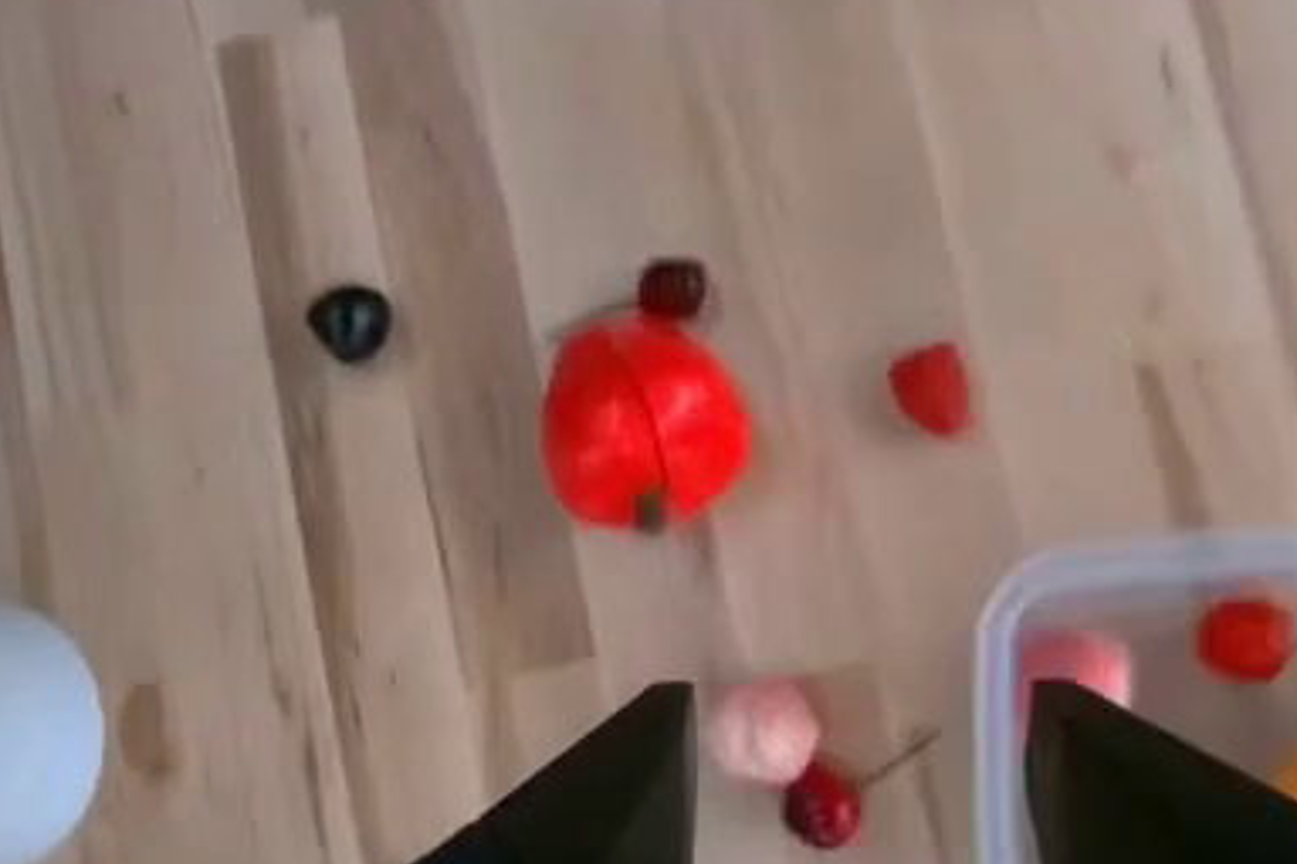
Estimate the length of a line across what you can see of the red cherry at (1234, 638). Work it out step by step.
Physical size ≈ 2.4 cm
Opposite edges: (1197, 638), (1291, 638)
Size in the image = 1291 − 1197 = 94 px
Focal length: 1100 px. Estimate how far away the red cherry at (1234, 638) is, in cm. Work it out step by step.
Depth = focal length × physical size ÷ size in the image = 1100 × 2.4 ÷ 94 = 28.1 cm
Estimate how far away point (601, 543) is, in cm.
34.4
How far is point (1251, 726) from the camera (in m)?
0.318
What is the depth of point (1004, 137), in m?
0.339
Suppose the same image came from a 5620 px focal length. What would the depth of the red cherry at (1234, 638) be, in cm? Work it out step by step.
Depth = focal length × physical size ÷ size in the image = 5620 × 2.4 ÷ 94 = 143.5 cm
